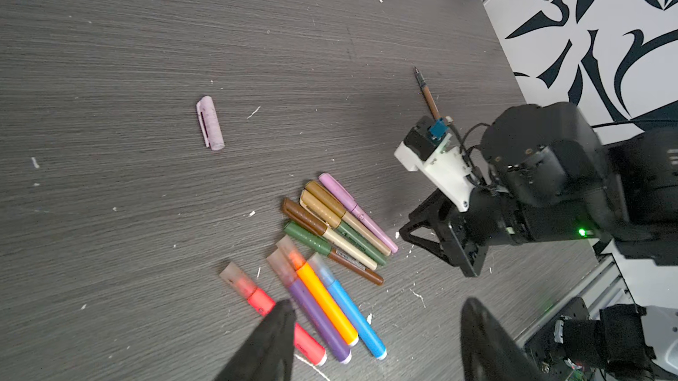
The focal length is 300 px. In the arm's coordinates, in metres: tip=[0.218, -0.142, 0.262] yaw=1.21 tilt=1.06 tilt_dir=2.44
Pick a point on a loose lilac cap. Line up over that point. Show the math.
Loose lilac cap: pixel (211, 123)
Going straight down, the gripper lands at: (238, 322)
Error right in the image ≈ -0.066 m
Error up in the image ≈ 0.180 m
Image right, in the arm's axes = (cos(yaw), sin(yaw)) = (cos(1.21), sin(1.21)) = (0.353, 0.936)
Image up, in the arm's axes = (-sin(yaw), cos(yaw)) = (-0.936, 0.353)
Move = error right × image right + error up × image up = -0.066 × (0.353, 0.936) + 0.180 × (-0.936, 0.353) = (-0.192, 0.002) m
New position = tip + move = (0.218, -0.142) + (-0.192, 0.002) = (0.026, -0.140) m
Distance to move = √((-0.192)² + 0.002²) = 0.192 m
Lined up already (within 0.02 m)? 0.192 ≥ 0.02, so no
